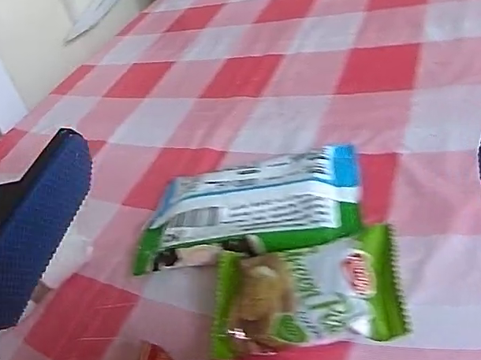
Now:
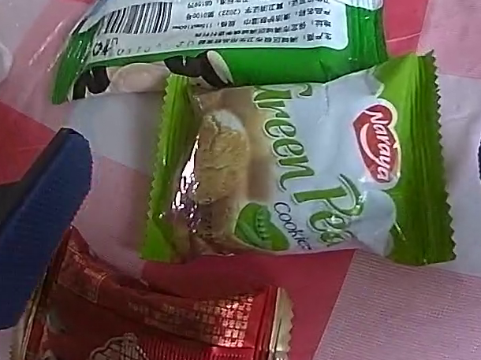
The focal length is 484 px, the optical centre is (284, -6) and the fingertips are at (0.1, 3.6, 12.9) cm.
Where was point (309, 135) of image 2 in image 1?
[317, 273]
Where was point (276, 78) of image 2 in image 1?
[294, 246]
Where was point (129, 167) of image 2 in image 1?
[197, 313]
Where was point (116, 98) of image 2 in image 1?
[182, 270]
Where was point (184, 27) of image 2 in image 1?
[230, 222]
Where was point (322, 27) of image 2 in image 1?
[321, 215]
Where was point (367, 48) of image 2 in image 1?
[350, 225]
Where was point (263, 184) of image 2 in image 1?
[290, 303]
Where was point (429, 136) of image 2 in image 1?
[389, 267]
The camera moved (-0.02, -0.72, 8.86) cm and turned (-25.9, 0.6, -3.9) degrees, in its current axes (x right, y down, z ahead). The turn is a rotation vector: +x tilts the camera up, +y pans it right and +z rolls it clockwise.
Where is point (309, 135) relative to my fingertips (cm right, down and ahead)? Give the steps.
In image 1: (317, 273)
Lens distortion: too large to triangulate
Depth by eye: about 11.5 cm
Right of the camera = (x - centre x) * depth / focal length = (309 - 284) * 11.5 / 484 = 0.6 cm
Down from the camera = (y - centre y) * depth / focal length = (135 - (-6)) * 11.5 / 484 = 3.4 cm
From the fingertips = (right, down, depth) - fingertips = (0.6, 3.4, 11.5) - (0.1, 3.6, 12.9) = (0.5, -0.2, -1.4) cm
Between the fingers? yes
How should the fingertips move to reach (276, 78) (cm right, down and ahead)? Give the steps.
In image 1: (294, 246)
Lens distortion: too large to triangulate
Depth by eye: about 14.1 cm
Right of the camera = (x - centre x) * depth / focal length = (276 - 284) * 14.1 / 484 = -0.2 cm
Down from the camera = (y - centre y) * depth / focal length = (78 - (-6)) * 14.1 / 484 = 2.4 cm
From the fingertips = (right, down, depth) - fingertips = (-0.2, 2.4, 14.1) - (0.1, 3.6, 12.9) = (-0.3, -1.2, 1.2) cm
Between the fingers? maybe
